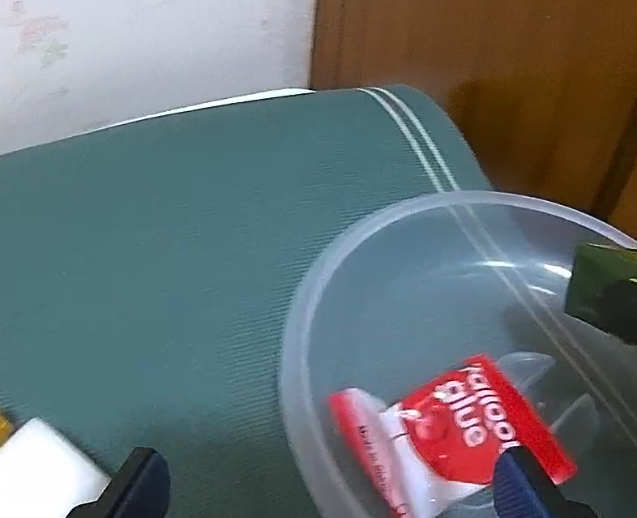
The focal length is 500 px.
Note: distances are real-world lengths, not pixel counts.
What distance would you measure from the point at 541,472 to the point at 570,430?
128mm

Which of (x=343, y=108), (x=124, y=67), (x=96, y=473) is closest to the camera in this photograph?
(x=96, y=473)

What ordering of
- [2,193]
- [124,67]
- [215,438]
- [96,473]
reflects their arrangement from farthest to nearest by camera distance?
1. [124,67]
2. [2,193]
3. [215,438]
4. [96,473]

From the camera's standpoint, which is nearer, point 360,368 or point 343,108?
point 360,368

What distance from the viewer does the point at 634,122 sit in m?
0.23

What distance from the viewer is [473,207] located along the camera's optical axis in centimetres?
25.5

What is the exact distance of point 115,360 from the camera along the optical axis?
7.96 inches

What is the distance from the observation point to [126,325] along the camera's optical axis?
0.699 feet

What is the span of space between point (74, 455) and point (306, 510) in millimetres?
87

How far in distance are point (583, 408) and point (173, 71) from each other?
1.690 feet

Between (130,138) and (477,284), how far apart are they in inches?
8.48

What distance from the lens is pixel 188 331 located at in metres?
0.22

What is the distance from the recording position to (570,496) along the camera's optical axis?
171mm

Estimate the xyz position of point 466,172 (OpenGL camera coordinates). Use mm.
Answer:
(90, 55, -298)

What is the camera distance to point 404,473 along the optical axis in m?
0.15

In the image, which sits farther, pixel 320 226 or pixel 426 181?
pixel 426 181

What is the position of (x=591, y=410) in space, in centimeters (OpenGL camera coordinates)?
(12.8, -6.8, -20.2)

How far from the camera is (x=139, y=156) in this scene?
0.27 metres

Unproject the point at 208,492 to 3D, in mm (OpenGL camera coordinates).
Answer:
(-42, -86, -170)

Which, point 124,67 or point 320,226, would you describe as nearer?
point 320,226

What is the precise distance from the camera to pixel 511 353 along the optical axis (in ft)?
0.73

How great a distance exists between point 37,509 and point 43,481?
10 mm

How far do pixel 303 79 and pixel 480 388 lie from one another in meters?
0.52
